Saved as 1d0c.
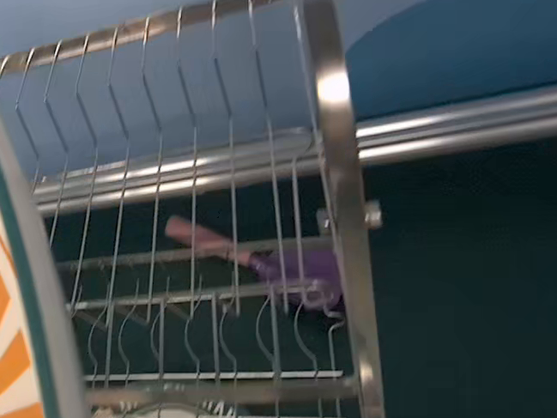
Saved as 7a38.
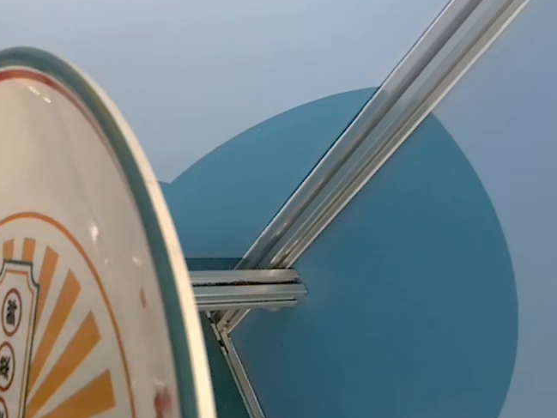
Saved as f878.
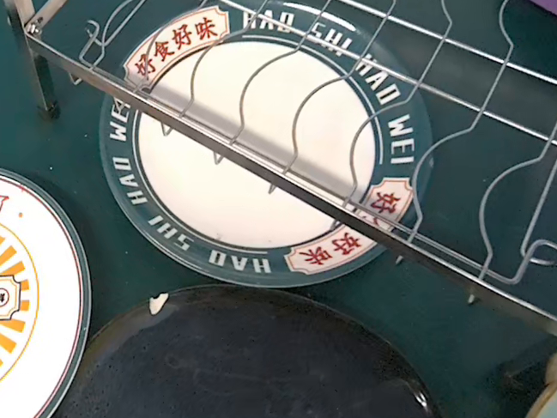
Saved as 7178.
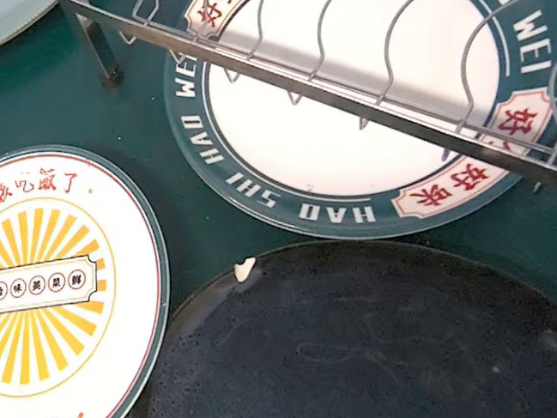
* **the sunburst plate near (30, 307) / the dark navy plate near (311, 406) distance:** 6.2 inches
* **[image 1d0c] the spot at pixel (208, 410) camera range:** 21.9 inches
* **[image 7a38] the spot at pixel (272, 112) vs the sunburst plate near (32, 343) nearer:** The sunburst plate near (32, 343)
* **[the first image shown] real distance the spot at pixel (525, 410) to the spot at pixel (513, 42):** 11.9 inches
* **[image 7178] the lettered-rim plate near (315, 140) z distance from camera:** 13.4 inches
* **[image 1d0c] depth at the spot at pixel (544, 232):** 25.3 inches
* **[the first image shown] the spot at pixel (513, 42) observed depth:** 24.9 inches
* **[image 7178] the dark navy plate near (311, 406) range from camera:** 11.6 inches
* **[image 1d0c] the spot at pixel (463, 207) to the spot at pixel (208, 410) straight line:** 12.3 inches
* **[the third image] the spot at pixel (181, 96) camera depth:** 15.5 inches
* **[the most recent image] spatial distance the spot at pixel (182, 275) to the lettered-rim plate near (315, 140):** 3.9 inches
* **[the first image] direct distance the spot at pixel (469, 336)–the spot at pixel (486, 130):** 7.2 inches
